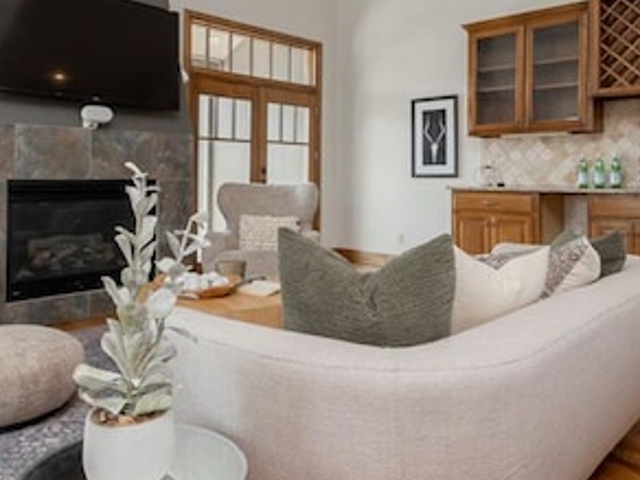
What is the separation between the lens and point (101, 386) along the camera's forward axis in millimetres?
999

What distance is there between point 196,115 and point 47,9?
1.72 m

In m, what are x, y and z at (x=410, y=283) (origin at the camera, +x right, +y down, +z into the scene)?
(0.19, 0.09, 1.24)

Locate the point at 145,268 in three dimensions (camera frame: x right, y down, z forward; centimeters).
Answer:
(-30, 4, 101)

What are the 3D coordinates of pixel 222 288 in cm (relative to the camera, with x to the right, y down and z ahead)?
(-46, 21, 274)

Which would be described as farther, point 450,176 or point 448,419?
point 450,176

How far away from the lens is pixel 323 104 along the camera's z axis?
20.9 ft

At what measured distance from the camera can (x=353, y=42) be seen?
249 inches

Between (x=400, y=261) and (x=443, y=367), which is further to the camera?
(x=400, y=261)

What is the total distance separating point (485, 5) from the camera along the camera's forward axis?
17.1 ft

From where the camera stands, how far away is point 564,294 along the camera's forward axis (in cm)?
161

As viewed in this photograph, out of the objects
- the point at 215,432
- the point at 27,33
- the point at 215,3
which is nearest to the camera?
the point at 215,432

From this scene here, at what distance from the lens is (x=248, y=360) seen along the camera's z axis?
3.86 feet

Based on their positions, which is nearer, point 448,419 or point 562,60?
point 448,419

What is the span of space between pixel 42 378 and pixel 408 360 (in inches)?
67.1

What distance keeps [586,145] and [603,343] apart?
374 cm

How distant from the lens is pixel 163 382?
3.36 ft

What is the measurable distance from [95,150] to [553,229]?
3.57 m

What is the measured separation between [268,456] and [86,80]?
11.5 feet

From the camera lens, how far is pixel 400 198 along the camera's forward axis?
6.07 meters

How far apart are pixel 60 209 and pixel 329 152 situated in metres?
3.28

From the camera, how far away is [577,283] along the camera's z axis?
1752 millimetres

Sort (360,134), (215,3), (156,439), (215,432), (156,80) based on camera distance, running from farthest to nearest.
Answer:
(360,134)
(215,3)
(156,80)
(215,432)
(156,439)
